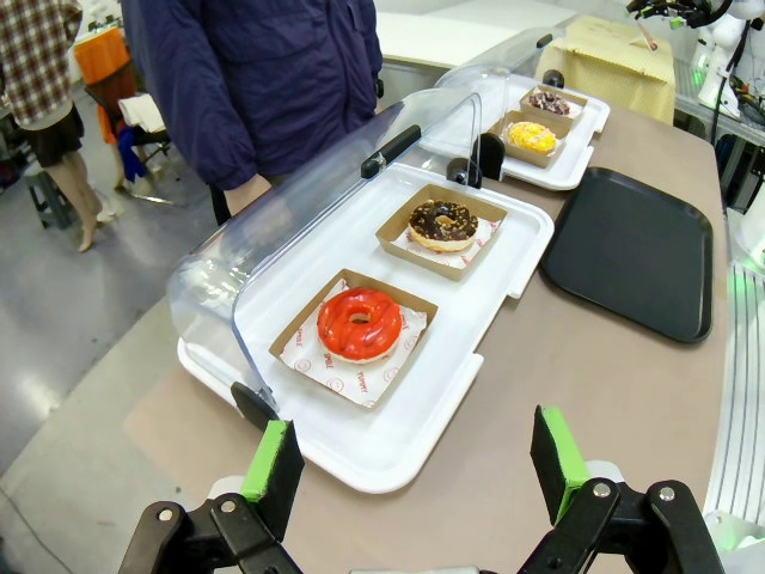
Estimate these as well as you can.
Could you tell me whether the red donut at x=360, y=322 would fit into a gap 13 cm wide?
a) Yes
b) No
a)

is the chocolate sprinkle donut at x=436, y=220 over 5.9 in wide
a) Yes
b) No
b)

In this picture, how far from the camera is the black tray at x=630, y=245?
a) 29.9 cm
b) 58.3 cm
b)

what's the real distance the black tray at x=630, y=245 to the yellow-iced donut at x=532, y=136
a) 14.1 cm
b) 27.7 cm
b)

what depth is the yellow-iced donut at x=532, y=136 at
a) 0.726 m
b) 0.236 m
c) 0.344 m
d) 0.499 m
a)

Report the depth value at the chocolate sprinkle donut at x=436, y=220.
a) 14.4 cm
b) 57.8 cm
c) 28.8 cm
b)

